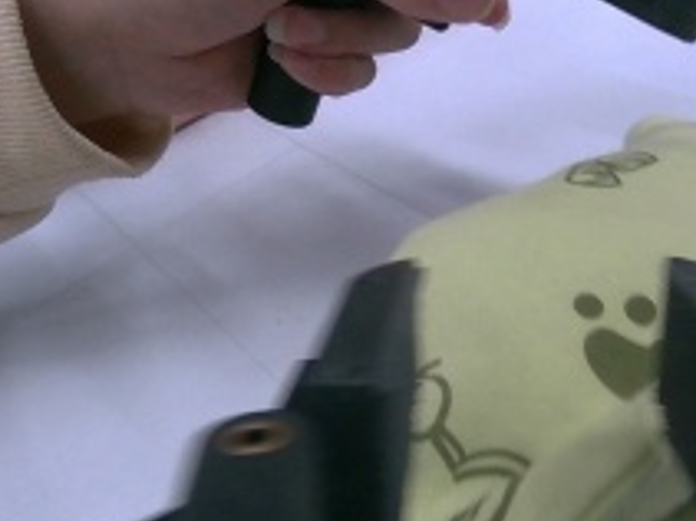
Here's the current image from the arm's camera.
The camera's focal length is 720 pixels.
What is the depth value of the spot at (44, 67)? Use centimetres.
26.5 centimeters.
Range to the spot at (278, 318)? Use centimetres.
28.3 centimeters.
So how far away from us is the spot at (338, 34) in this picture? Use centimetres.
24.7 centimeters.
i need the depth for the spot at (133, 324)
Use centimetres.
30.6 centimeters.
The spot at (192, 239): less than 60 centimeters from camera?
Yes.
Estimate depth: the spot at (47, 499). Use centimetres.
25.3 centimeters.
Need depth of the spot at (324, 318) from the camera. Use centimetres.
27.5 centimeters.
